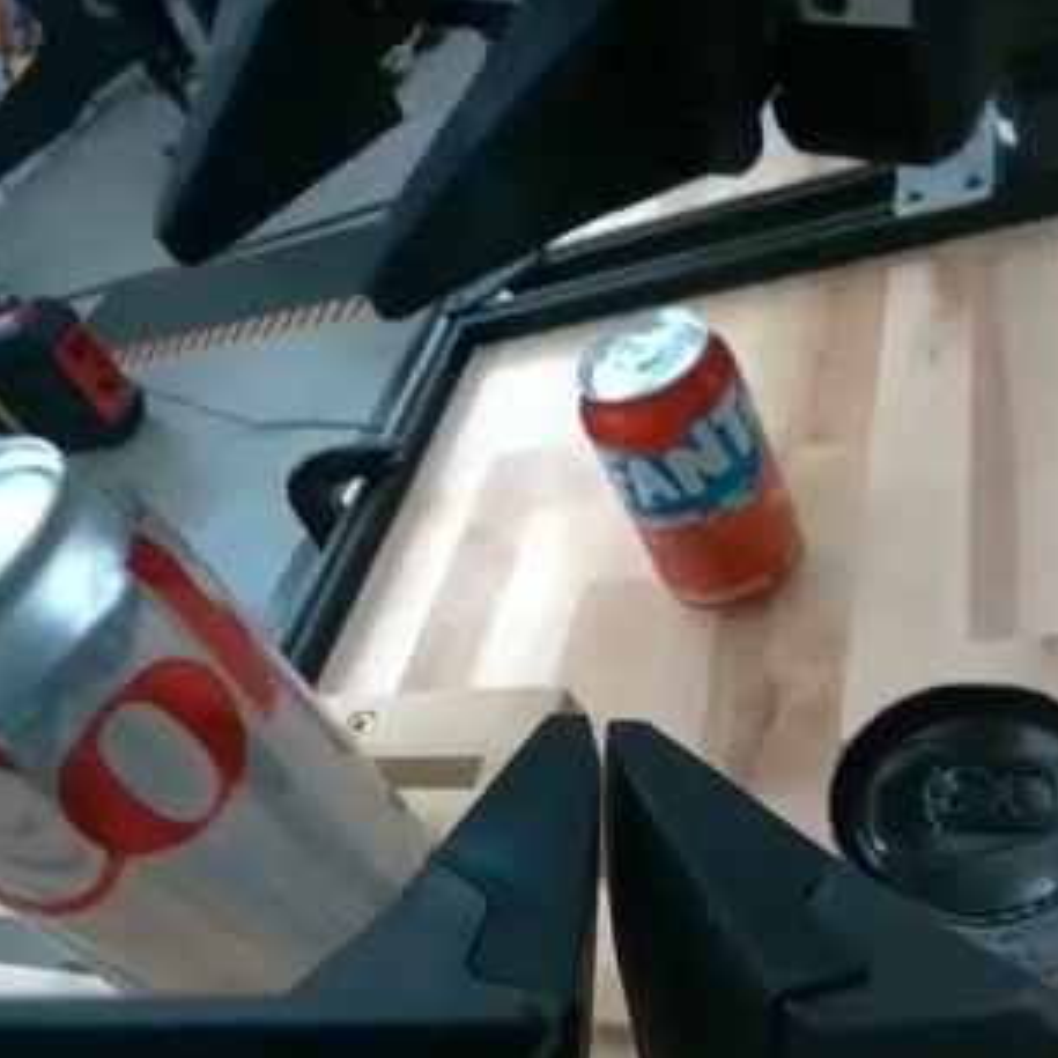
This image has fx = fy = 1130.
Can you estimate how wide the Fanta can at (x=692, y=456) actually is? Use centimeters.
That'd be about 6.3 cm.

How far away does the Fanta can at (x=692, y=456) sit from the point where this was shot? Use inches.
17.1 in from the camera.

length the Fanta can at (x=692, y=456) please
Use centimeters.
Roughly 12.6 cm.

